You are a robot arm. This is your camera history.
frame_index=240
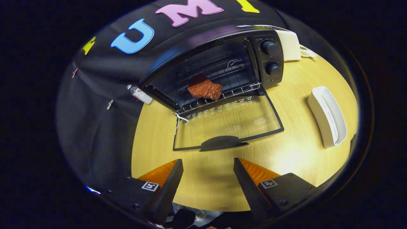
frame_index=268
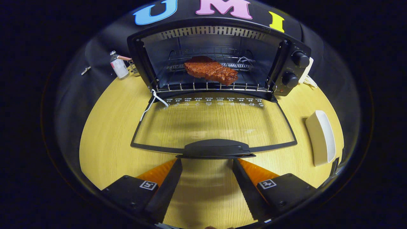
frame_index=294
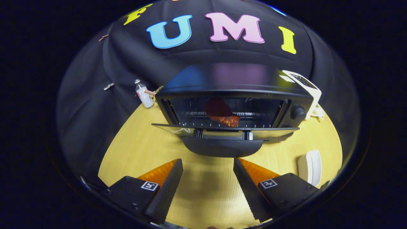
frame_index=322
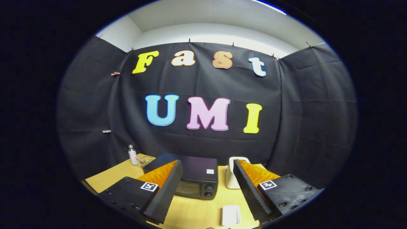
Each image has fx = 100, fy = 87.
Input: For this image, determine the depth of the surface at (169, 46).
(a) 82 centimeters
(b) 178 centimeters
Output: (a)
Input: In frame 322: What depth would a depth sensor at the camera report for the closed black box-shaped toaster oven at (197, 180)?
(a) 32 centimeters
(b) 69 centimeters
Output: (a)
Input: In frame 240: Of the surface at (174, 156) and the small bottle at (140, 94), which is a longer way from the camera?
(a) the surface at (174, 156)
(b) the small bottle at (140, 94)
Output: (b)
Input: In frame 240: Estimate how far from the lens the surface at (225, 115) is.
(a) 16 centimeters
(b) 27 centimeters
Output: (b)
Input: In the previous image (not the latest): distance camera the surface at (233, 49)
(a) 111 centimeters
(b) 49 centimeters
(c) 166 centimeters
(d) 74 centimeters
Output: (b)
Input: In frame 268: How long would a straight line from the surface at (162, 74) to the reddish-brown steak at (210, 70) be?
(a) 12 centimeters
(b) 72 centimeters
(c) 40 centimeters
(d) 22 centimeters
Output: (a)
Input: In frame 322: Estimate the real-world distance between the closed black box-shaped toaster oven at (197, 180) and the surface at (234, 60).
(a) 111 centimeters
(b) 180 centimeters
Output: (a)
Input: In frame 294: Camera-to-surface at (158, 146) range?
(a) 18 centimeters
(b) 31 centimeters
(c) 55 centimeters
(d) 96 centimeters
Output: (b)
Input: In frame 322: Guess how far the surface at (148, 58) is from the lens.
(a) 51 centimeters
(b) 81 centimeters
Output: (b)
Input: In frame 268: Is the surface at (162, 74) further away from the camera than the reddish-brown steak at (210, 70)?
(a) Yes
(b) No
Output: (a)
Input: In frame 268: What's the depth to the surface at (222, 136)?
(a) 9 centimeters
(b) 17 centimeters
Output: (b)
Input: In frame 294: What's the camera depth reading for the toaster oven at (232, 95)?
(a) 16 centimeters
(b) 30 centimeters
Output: (a)
